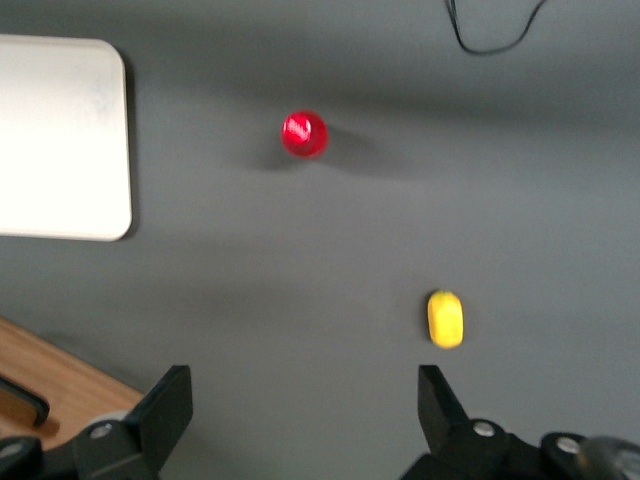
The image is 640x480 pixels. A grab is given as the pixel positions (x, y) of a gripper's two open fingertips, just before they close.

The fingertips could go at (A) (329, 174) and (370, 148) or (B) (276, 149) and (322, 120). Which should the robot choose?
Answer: B

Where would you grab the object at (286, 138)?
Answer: [[285, 154], [318, 117]]

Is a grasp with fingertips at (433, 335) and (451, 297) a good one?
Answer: No

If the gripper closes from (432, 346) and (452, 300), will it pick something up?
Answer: No

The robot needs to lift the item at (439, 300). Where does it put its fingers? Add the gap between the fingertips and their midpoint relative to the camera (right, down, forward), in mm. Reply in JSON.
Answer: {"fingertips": [[420, 318], [463, 314]], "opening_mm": 63, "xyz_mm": [173, 112, 565]}

